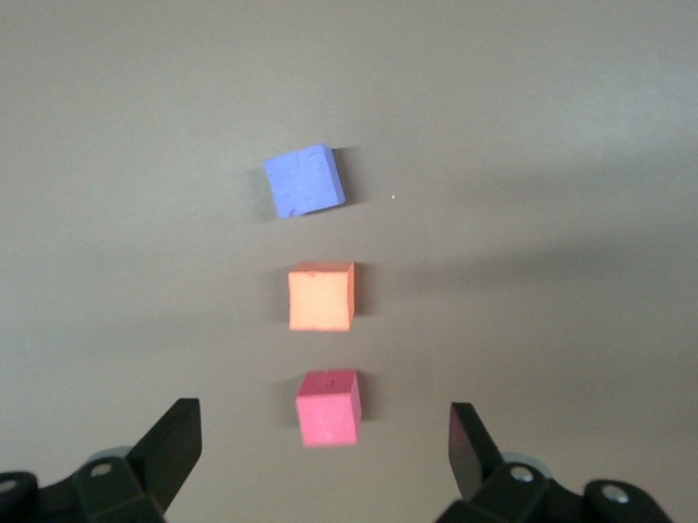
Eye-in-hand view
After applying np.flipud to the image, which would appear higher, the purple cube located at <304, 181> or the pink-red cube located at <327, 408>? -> the pink-red cube
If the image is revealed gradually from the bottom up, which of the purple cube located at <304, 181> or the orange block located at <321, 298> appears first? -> the orange block
